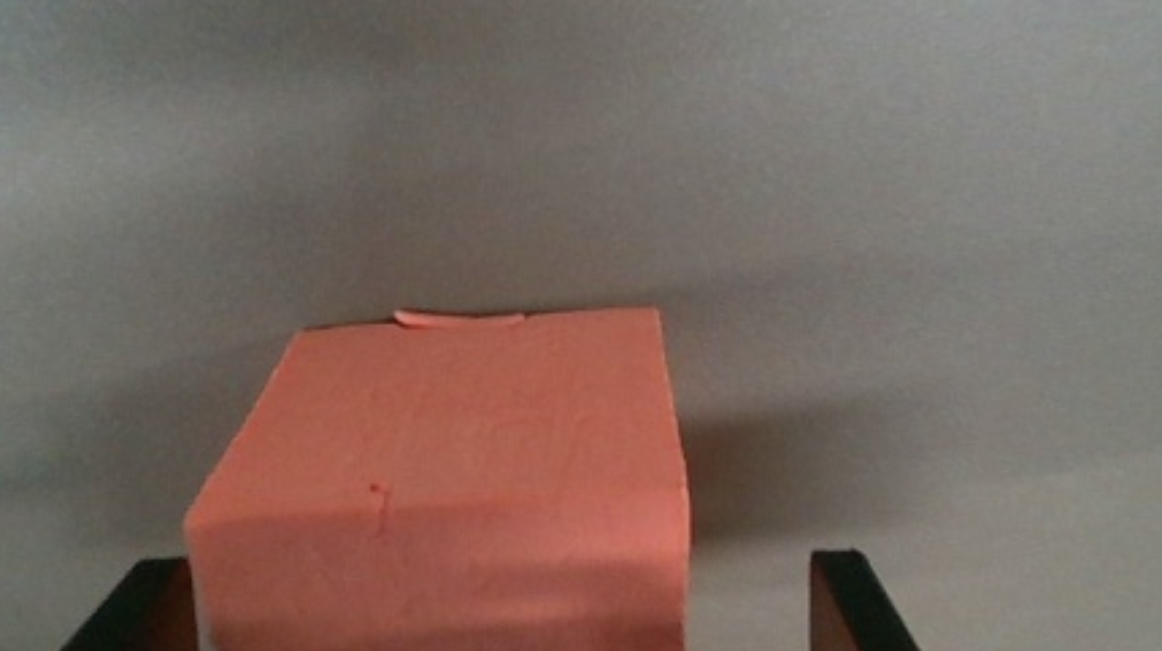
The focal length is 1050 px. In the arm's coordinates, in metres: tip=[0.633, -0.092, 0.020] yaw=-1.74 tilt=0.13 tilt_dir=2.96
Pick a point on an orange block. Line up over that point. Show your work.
Orange block: at (439, 530)
Where the gripper would land: (505, 576)
Error right in the picture ≈ -0.006 m
Error up in the picture ≈ 0.027 m
Picture right, in the arm's axes = (cos(yaw), sin(yaw)) = (cos(-1.74), sin(-1.74)) = (-0.168, -0.986)
Picture up, in the arm's axes = (-sin(yaw), cos(yaw)) = (0.986, -0.168)
Move = error right · picture right + error up · picture up = -0.006 · (-0.168, -0.986) + 0.027 · (0.986, -0.168) = (0.028, 0.001) m
Target = tip + move = (0.633, -0.092) + (0.028, 0.001) = (0.661, -0.091) m
Length of the move = √(0.028² + 0.001²) = 0.028 m
Lined up before the move (within 0.02 m)? 0.028 ≥ 0.02, so no
